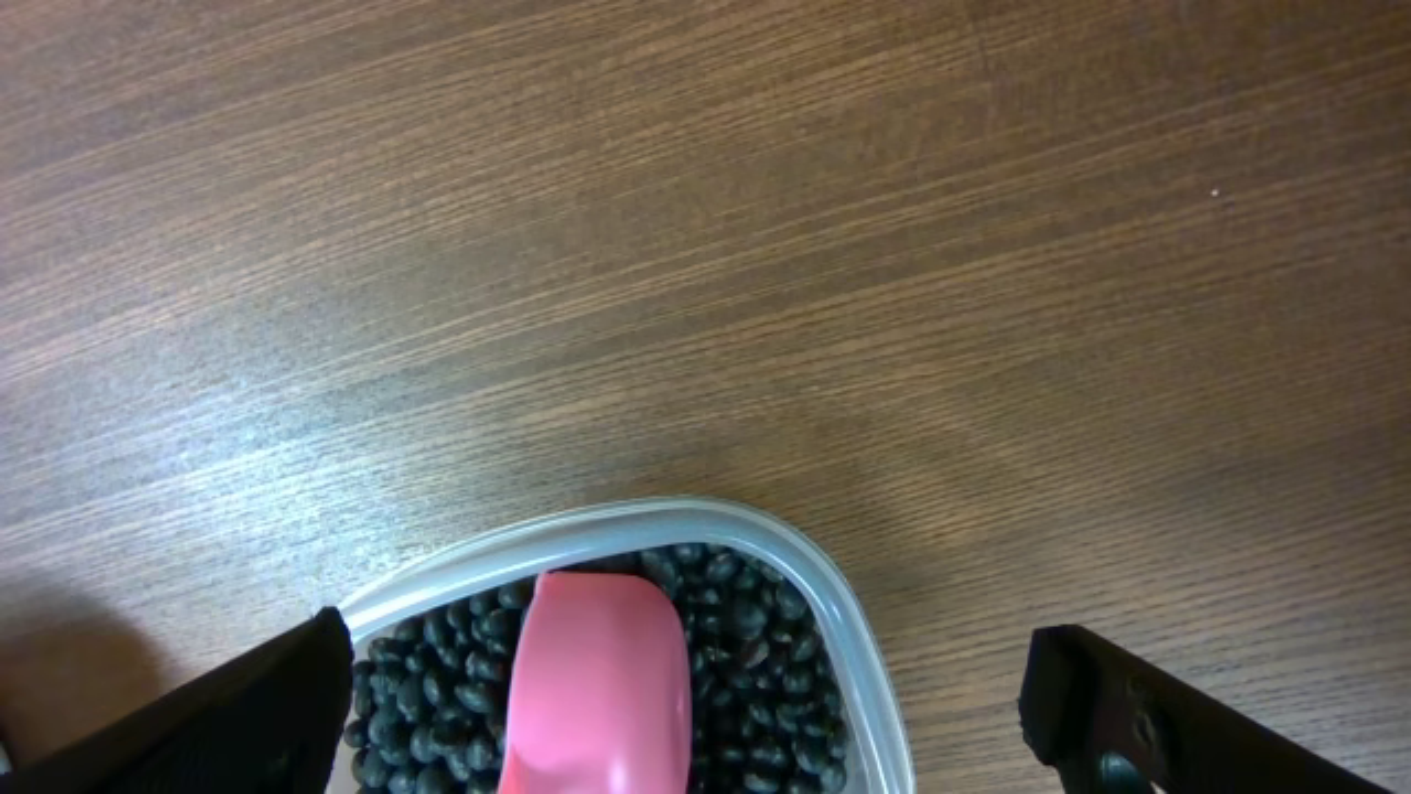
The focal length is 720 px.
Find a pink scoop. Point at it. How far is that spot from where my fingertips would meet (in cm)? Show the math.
Where the fingertips would meet: at (696, 658), depth ≈ 9.5 cm
Pink scoop: at (600, 682), depth ≈ 16.8 cm
Forward = object depth − fingertip depth = 16.8 − 9.5 = 7.3 cm
Right of the fingertips ≈ -2.3 cm
Down from the fingertips ≈ 3.3 cm
Distance = √(forward² + right² + down²) = √(7.3² + (-2.3)² + 3.3²) = 8.3 cm
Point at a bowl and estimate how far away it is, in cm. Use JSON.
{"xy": [556, 541], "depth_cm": 17.6}
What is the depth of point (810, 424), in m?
0.239
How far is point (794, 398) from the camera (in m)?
0.239
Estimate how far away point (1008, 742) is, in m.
0.231
